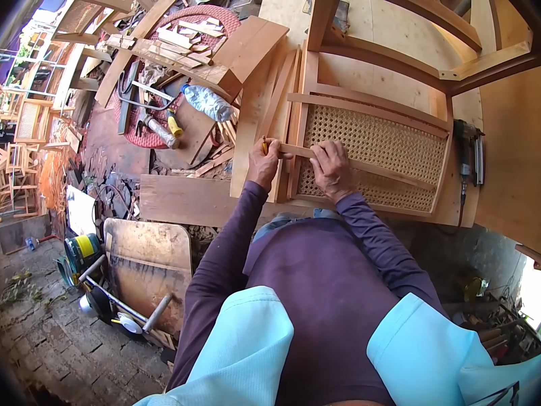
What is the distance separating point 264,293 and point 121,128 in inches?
30.69

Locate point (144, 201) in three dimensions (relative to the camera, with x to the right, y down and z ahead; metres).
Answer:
(-0.833, -0.010, 1.191)

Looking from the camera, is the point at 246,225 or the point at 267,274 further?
the point at 246,225

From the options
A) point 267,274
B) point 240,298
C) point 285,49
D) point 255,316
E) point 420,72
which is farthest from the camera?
point 285,49

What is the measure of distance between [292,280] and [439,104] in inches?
26.44

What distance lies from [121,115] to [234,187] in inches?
21.69

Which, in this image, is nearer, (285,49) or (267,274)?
(267,274)

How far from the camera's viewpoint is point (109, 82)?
59.7 centimetres

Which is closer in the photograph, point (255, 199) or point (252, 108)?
point (255, 199)

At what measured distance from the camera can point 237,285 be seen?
0.38 m

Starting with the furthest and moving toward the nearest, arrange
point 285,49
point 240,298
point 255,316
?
point 285,49
point 240,298
point 255,316

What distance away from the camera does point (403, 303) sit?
0.17 metres

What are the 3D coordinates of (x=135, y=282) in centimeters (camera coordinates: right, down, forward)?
(-103.9, 60.9, 126.6)

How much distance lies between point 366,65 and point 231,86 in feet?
1.39

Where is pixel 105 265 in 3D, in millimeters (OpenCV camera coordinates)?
(-1477, 560, 1357)

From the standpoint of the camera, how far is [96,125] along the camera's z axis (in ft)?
4.32

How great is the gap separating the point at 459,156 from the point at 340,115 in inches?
19.57

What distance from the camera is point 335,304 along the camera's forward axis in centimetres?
24.3

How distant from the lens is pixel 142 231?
122.6 cm

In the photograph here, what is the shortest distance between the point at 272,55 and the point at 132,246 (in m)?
1.46

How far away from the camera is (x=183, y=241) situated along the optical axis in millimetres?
1194

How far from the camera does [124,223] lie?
49.13 inches

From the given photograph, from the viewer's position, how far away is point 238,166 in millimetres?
580
